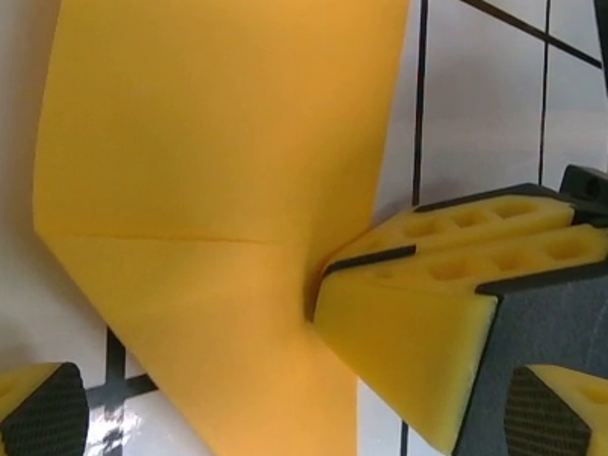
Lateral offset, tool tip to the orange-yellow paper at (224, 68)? Best guess: 1.4 centimetres to the left.
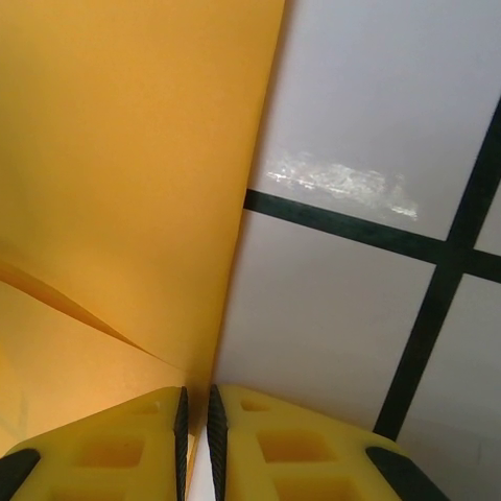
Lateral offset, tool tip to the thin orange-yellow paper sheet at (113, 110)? Best guess: 2.0 centimetres to the left.
